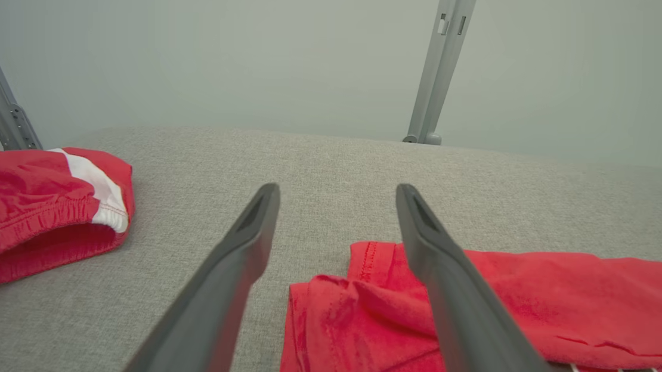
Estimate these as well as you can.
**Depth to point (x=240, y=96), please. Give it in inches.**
26.1 in

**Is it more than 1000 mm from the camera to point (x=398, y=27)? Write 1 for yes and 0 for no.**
0

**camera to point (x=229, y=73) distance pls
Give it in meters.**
0.632 m

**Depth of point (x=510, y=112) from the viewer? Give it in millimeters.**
683 mm

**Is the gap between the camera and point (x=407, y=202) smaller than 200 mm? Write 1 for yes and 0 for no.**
1

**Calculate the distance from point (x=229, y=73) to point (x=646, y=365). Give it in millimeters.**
715 mm

